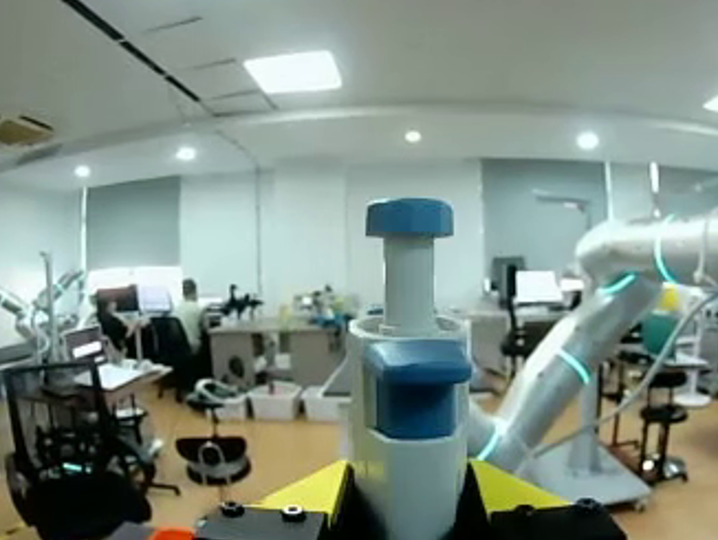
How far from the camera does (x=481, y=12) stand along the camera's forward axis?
2.29m

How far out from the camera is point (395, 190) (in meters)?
5.39

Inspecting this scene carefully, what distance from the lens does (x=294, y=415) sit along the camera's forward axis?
3.78 metres

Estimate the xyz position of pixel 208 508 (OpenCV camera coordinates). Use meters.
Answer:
(-0.855, 1.283, 2.236)

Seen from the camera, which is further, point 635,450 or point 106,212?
point 106,212

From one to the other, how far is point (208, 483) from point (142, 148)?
353.8cm

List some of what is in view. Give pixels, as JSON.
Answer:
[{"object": "pipette", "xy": [404, 508]}]

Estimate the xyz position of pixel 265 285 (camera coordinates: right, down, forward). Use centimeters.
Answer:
(-108.6, 17.4, 535.9)

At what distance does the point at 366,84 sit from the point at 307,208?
2.11 meters

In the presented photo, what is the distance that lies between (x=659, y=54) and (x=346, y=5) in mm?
2093

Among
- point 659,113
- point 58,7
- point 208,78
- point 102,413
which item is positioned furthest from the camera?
point 659,113

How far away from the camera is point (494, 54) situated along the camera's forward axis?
9.333 feet

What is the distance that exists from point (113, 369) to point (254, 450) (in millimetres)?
1268

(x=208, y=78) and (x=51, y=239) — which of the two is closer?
(x=208, y=78)

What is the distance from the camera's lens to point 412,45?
2.77 meters

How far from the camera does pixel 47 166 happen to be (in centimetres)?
433.8

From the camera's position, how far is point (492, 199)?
538.2 cm

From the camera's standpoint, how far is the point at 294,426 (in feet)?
11.79
